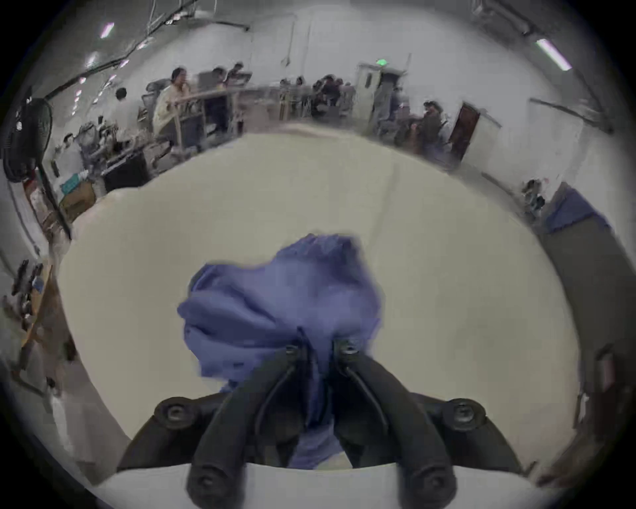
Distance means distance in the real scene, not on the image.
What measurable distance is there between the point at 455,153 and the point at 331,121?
4579 mm

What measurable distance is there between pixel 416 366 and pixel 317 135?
1163 millimetres

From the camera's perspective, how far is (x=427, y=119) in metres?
2.732

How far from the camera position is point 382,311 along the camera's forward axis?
0.288 metres

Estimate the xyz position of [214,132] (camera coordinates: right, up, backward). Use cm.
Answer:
(-139.3, 163.6, -192.5)

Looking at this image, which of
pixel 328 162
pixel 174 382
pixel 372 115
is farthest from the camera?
pixel 372 115

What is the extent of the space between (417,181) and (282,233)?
664mm

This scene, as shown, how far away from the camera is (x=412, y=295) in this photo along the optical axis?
12.38 inches

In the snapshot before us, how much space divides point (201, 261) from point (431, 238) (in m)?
0.535

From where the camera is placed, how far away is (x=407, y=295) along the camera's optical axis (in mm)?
314

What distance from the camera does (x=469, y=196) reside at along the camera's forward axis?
0.812 meters

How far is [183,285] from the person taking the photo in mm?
271

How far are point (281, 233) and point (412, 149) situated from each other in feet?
13.569

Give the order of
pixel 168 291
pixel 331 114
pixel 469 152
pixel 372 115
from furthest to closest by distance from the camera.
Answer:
1. pixel 469 152
2. pixel 331 114
3. pixel 372 115
4. pixel 168 291

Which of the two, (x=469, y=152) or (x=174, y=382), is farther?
(x=469, y=152)

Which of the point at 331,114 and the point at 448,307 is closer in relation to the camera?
the point at 448,307

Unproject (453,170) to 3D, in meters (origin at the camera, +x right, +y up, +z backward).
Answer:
(3.379, 2.120, -3.628)

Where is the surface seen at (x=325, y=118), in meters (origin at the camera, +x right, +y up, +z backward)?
(0.175, 3.299, -3.774)

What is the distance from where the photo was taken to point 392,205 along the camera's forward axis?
20.30 inches

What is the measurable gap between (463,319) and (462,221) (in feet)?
1.429

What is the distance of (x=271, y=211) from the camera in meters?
0.421

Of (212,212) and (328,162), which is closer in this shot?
(212,212)

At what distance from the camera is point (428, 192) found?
660 mm
